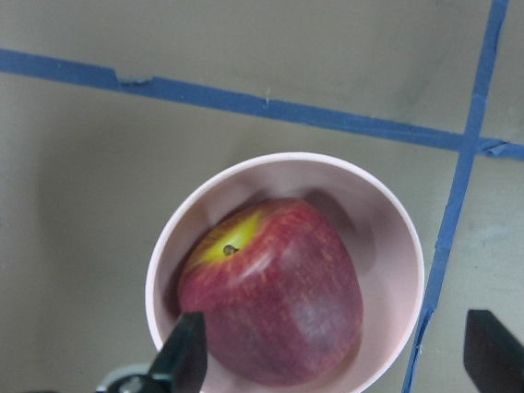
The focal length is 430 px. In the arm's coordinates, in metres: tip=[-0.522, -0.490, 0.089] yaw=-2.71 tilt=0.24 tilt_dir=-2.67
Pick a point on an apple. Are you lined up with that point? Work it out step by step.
Apple: at (269, 277)
Going straight down, the gripper lands at: (319, 302)
Offset right in the picture ≈ -0.021 m
Offset up in the picture ≈ 0.013 m
Picture right, in the arm's axes = (cos(yaw), sin(yaw)) = (cos(-2.71), sin(-2.71)) = (-0.908, -0.418)
Picture up, in the arm's axes = (-sin(yaw), cos(yaw)) = (0.418, -0.908)
Move = offset right × picture right + offset up × picture up = -0.021 × (-0.908, -0.418) + 0.013 × (0.418, -0.908) = (0.025, -0.003) m
New position = tip + move = (-0.522, -0.490) + (0.025, -0.003) = (-0.497, -0.493) m
Length of the move = √(0.025² + (-0.003)²) = 0.025 m
Lined up (within 0.02 m)? 0.025 ≥ 0.02, so no
